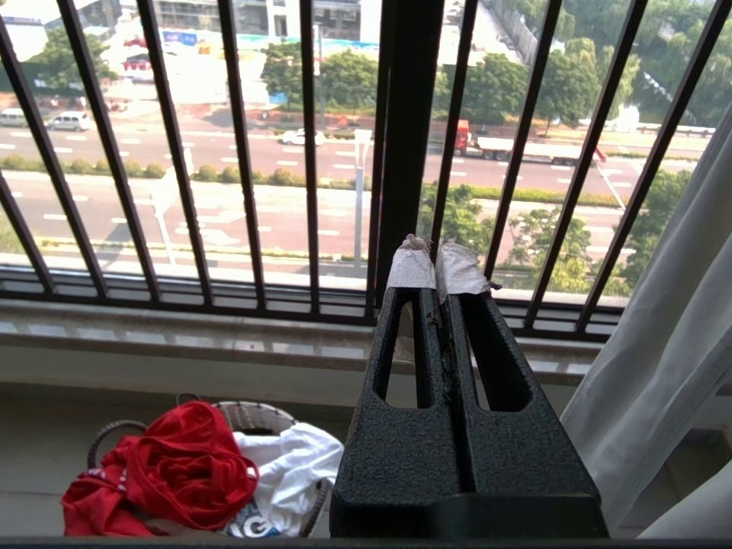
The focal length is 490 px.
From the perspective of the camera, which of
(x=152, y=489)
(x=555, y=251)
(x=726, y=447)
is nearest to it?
(x=152, y=489)

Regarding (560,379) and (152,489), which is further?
(560,379)

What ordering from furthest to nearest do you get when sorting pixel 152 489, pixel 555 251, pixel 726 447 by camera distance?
1. pixel 726 447
2. pixel 555 251
3. pixel 152 489

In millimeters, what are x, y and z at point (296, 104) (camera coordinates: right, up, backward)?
(-124, 307, -908)

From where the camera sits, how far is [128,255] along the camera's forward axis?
1.194m

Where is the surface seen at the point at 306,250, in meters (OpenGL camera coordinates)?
(-0.132, 0.055, -1.145)

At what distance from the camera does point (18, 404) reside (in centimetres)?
136.3

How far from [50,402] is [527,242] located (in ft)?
4.245

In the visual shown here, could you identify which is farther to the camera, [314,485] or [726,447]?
[726,447]

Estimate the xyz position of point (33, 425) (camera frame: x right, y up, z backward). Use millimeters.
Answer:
(-850, -387, -1324)

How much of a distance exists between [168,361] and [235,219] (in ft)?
1.365

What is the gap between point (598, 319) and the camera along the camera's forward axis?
117.7cm

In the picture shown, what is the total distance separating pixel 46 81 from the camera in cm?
92.0

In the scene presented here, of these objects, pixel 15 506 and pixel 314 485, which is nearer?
pixel 314 485

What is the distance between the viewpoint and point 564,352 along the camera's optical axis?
3.885 feet

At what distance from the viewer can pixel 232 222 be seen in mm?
1104

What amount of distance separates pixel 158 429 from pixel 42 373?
57.9 cm

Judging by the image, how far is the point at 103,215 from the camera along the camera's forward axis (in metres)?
1.118

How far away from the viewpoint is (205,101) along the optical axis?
0.918m

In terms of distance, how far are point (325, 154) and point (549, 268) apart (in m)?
0.532

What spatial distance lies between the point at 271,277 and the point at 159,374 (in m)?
0.384

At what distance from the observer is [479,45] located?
2.665 feet

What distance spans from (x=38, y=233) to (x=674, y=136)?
1339 millimetres
